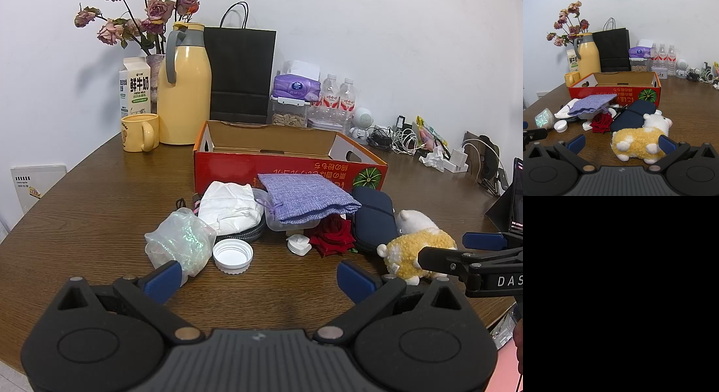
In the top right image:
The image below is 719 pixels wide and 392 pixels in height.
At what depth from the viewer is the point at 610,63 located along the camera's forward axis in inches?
28.58

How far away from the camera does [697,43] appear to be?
0.60m

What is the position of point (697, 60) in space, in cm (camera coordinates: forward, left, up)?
(65.8, -55.8, 29.4)

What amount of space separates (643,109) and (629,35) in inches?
25.28

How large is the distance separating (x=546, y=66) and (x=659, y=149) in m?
1.28

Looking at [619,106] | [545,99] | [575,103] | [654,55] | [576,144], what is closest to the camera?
[576,144]

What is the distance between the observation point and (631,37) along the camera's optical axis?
717 mm

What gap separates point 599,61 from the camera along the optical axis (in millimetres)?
661

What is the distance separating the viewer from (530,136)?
0.12 meters

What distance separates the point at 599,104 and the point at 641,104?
0.12m

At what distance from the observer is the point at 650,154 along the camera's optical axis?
158mm

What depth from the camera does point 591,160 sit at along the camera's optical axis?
19.3cm

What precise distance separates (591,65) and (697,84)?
2.160 feet

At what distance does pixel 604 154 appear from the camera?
206 millimetres

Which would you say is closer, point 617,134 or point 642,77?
point 617,134

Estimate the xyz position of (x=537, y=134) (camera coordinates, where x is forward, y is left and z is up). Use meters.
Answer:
(0.137, 0.136, -0.054)

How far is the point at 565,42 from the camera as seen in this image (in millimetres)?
660

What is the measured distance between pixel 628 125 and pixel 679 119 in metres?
0.16

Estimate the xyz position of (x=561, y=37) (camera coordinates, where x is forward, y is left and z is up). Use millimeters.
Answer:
(620, 410, 430)

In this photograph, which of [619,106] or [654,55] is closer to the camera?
[619,106]

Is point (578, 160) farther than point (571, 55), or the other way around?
point (571, 55)

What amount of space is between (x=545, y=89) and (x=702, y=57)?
1592 millimetres

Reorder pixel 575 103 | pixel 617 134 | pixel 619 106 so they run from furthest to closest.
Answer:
pixel 619 106
pixel 575 103
pixel 617 134
